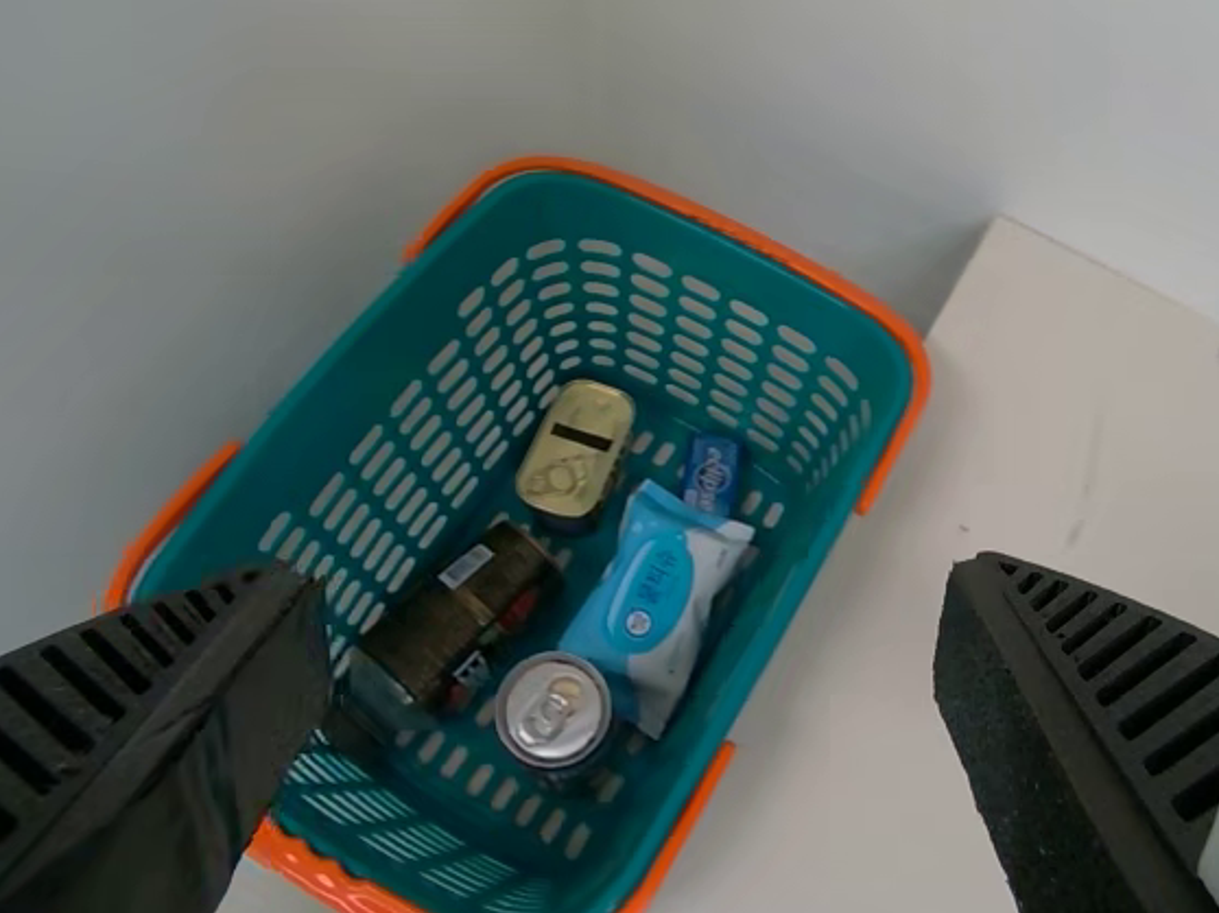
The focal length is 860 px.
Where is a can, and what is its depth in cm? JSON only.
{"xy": [551, 700], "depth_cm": 40.3}
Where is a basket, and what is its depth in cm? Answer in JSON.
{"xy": [566, 269], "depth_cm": 53.9}
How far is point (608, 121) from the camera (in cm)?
65.7
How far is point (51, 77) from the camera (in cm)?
34.5
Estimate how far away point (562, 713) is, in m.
0.400
